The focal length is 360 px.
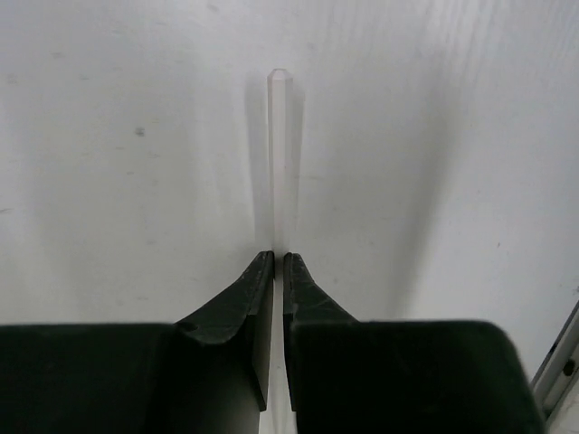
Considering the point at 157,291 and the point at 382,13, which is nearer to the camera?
the point at 382,13

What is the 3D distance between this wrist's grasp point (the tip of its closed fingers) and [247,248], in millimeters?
20

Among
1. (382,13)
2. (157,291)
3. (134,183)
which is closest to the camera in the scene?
(382,13)

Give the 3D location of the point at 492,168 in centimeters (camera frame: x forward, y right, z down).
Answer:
(14.6, 8.4, -2.2)

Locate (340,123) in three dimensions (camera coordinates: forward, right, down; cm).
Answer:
(13.9, 1.9, -3.9)

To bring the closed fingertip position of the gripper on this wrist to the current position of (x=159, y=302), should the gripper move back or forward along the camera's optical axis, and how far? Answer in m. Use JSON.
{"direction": "forward", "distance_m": 0.025}

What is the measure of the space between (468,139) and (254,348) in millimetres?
118

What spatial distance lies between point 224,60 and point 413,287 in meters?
0.131

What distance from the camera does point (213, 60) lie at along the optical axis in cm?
12.9

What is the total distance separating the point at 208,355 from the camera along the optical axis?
0.043 meters

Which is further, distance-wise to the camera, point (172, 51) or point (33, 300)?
point (33, 300)

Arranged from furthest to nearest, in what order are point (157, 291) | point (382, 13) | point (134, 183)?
point (157, 291)
point (134, 183)
point (382, 13)

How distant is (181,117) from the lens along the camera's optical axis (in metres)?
0.137

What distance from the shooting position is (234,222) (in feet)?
0.513

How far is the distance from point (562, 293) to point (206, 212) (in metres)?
0.177

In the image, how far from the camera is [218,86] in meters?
0.133

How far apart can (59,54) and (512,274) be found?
0.213 metres

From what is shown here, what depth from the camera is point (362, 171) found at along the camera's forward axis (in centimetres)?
14.7

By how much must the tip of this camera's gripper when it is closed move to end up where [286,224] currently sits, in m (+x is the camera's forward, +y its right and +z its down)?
(0.007, 0.003, -0.015)

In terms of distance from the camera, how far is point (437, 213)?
15.5 centimetres

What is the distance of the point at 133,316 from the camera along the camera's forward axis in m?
0.178

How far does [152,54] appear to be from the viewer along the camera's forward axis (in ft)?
0.419

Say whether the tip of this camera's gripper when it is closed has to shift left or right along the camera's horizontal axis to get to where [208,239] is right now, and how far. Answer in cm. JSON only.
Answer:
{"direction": "left", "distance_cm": 3.2}

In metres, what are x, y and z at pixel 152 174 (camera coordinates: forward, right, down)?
(0.147, -0.058, -0.020)

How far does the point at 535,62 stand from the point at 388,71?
0.054 meters

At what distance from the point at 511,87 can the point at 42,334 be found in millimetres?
159
